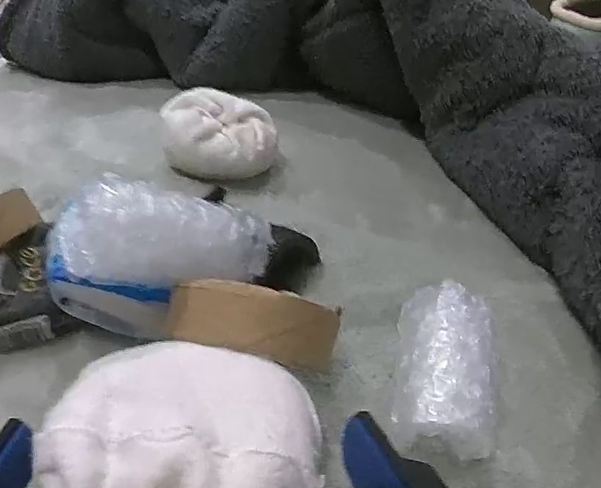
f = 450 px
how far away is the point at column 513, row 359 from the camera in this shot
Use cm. 17.0 cm, roughly.
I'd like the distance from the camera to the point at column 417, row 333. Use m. Roughly 0.151 m from the viewpoint.
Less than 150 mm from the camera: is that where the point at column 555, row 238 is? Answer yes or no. no
